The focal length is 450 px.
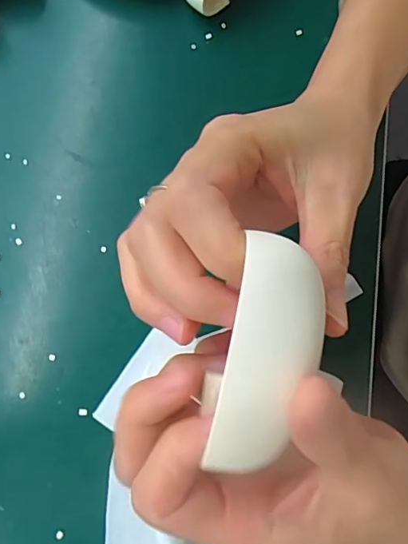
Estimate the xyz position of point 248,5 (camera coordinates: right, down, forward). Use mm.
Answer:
(27, -163, 271)

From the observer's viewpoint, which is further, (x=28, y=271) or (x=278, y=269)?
(x=28, y=271)

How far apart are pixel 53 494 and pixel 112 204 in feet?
0.469

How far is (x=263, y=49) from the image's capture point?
10.69 inches

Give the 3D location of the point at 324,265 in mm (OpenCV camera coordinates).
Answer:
(37, -2, 139)

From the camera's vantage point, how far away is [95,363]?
0.228m

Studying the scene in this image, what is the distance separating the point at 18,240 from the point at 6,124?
0.226 feet

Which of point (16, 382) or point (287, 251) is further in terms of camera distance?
point (16, 382)

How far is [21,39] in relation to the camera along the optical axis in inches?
10.56

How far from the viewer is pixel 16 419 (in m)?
0.222

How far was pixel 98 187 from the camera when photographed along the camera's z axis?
245mm

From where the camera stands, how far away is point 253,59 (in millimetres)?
270

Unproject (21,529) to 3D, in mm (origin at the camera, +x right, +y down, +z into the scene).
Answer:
(-83, 117, 214)

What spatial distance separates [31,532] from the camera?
0.213m

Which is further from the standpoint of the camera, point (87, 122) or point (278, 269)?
point (87, 122)

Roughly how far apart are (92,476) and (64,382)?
45 mm

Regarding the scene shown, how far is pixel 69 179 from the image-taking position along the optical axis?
0.805 ft

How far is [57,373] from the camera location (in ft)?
0.743

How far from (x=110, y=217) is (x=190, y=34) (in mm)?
118

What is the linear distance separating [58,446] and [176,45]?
22.4cm

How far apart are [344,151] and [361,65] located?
0.176ft

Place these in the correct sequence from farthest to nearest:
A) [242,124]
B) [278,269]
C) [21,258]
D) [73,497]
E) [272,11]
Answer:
[272,11] > [21,258] > [73,497] > [242,124] > [278,269]

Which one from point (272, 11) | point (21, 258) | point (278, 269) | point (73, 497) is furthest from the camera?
point (272, 11)
